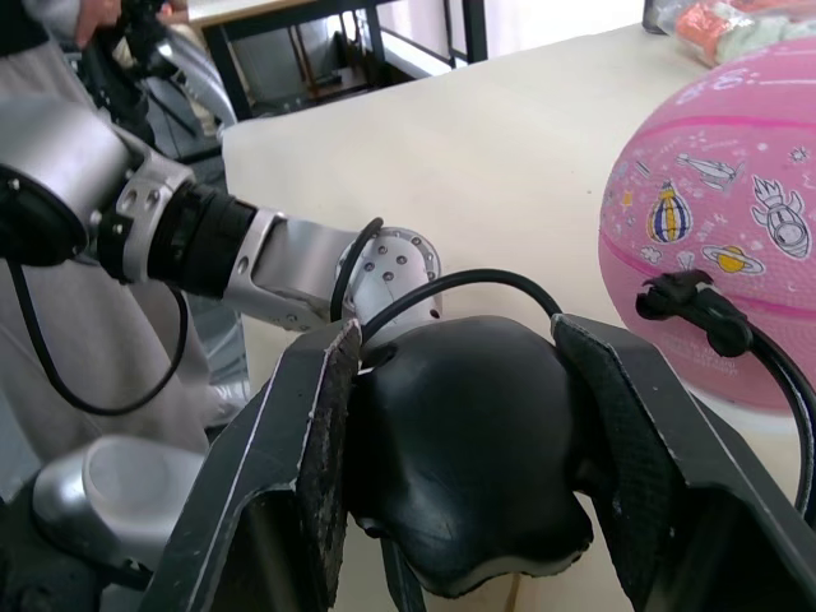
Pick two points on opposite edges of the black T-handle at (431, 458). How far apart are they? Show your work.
Real size ≈ 3.7 cm
Edges: (348, 462), (583, 451)
Size in the image = √((583 − 348)² + (462 − 451)²) = 235 px
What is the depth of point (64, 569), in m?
0.33
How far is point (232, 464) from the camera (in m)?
0.06
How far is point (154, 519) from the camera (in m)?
0.37
